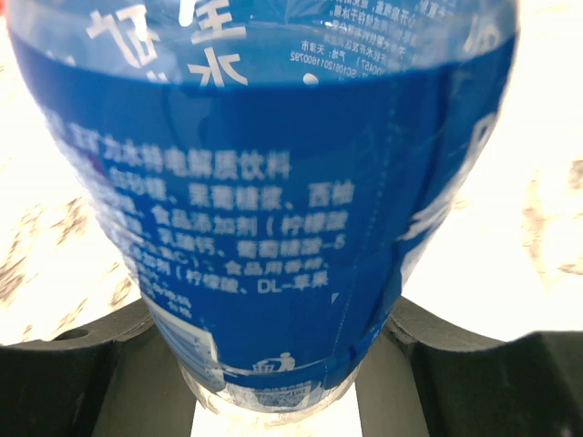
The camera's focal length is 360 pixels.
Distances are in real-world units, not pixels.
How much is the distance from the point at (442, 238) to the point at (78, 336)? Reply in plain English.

The estimated distance from the point at (78, 336) to the point at (442, 238) is 21.0 centimetres.

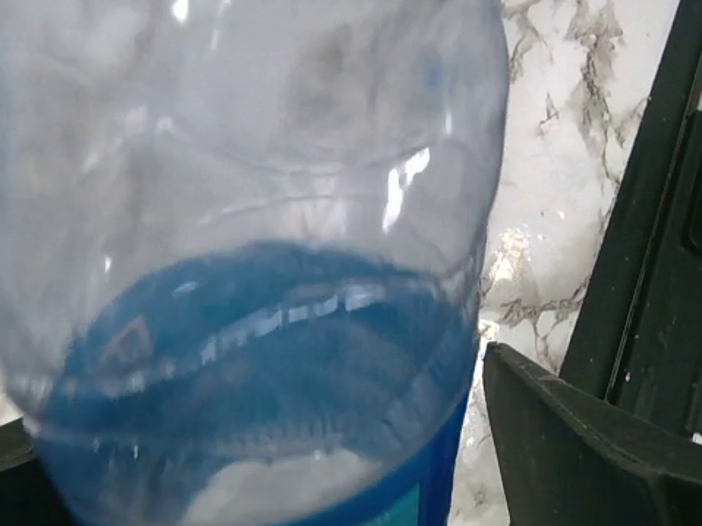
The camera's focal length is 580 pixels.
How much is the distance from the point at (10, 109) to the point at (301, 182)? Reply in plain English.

The estimated distance from the point at (301, 182) to the point at (10, 109) is 16.4 centimetres.

